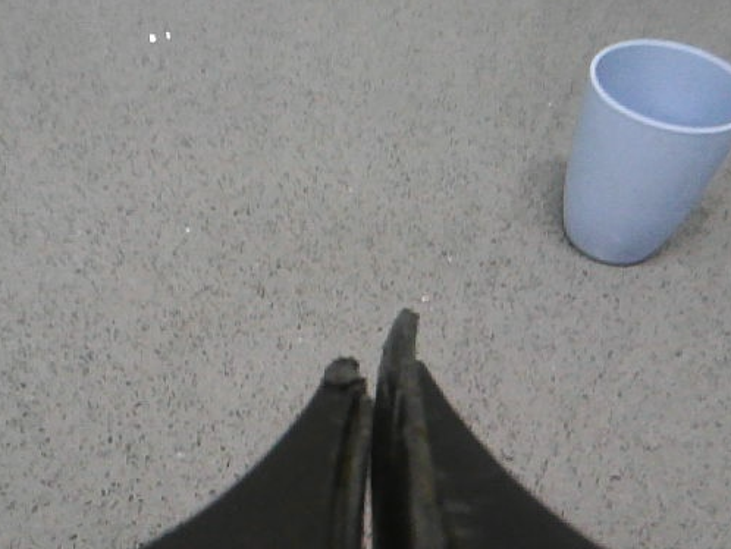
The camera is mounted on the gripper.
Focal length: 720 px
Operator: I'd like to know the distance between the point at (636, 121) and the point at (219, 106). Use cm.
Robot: 28.2
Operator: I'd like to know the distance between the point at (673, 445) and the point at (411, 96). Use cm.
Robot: 29.1
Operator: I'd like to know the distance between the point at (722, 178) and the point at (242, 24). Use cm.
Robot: 36.8
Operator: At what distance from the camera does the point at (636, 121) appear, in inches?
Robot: 12.7
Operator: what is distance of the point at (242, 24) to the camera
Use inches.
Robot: 22.1
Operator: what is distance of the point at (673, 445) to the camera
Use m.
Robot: 0.331
